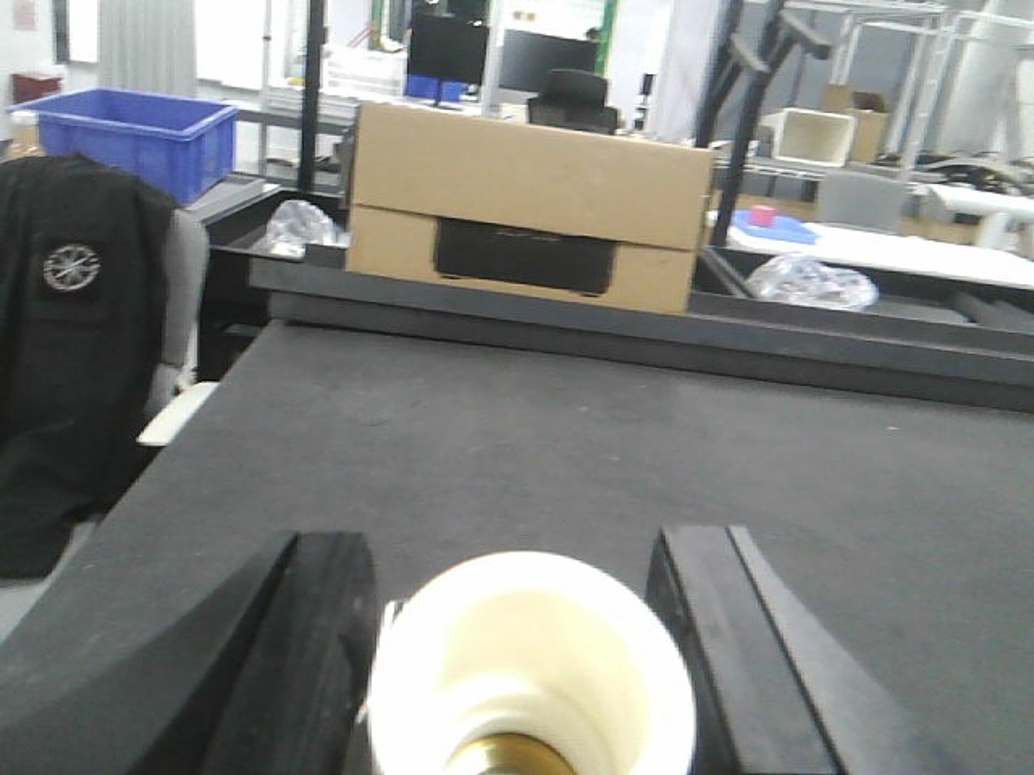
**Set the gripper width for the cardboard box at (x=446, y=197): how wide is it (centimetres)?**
About 21 centimeters

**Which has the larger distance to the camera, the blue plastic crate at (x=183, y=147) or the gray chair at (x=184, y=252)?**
The blue plastic crate

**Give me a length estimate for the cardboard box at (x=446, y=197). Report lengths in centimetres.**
About 44 centimeters

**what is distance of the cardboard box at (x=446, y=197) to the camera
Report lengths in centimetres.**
About 100 centimeters

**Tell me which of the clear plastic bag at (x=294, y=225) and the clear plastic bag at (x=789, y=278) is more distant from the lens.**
The clear plastic bag at (x=789, y=278)

